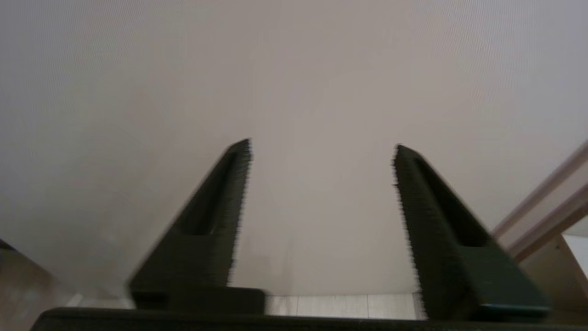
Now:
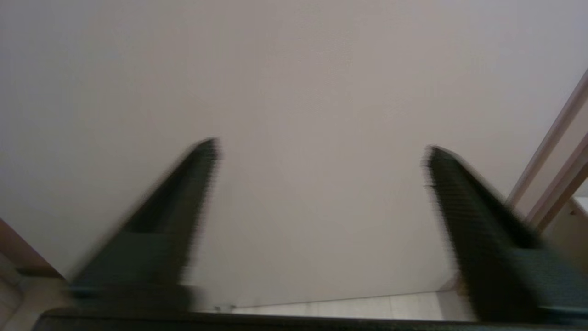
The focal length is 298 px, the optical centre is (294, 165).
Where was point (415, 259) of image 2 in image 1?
[397, 267]
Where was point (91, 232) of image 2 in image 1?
[67, 229]
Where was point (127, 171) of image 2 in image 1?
[105, 179]
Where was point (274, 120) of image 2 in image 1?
[269, 144]
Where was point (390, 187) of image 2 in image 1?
[383, 210]
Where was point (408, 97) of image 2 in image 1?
[417, 134]
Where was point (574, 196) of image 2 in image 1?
[564, 235]
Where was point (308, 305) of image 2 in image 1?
[288, 298]
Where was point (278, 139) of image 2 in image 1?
[272, 162]
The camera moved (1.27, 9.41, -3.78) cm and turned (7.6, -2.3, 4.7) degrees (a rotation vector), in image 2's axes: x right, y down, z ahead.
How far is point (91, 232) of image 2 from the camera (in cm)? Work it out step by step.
Match in image 1: (67, 229)
Lens distortion: small
Without the rotation = (67, 229) rotated by (-7.6, 2.3, -4.7) degrees = (84, 288)
Disparity in y = 288 - 232 = 56 px
Pixels from centre = 288 - 165 = 123 px
Depth = (focal length × move down - pixels from centre × move ahead) / disparity = (298 × 9.41 - 123 × (-3.78)) / 56 = (2804.18 - (-464.94)) / 56 = 3269.12 / 56 = 58.4 cm
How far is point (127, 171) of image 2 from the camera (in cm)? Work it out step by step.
Match in image 1: (105, 179)
Lens distortion: small
Without the rotation = (105, 179) rotated by (-7.6, 2.3, -4.7) degrees = (121, 233)
Disparity in y = 233 - 171 = 62 px
Pixels from centre = 233 - 165 = 68 px
Depth = (focal length × move down - pixels from centre × move ahead) / disparity = (298 × 9.41 - 68 × (-3.78)) / 62 = (2804.18 - (-257.04)) / 62 = 3061.22 / 62 = 49.4 cm
